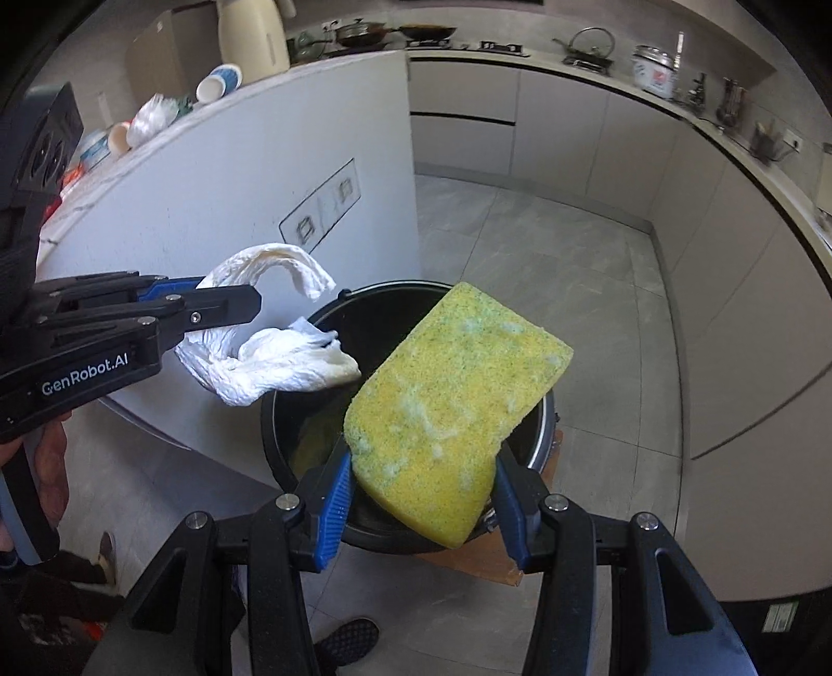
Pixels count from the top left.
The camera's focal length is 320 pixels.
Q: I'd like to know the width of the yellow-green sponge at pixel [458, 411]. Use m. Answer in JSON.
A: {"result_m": 0.055}
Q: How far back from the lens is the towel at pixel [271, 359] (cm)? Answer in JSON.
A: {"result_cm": 15.2}
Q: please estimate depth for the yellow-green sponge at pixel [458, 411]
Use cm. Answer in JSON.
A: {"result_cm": 11.2}
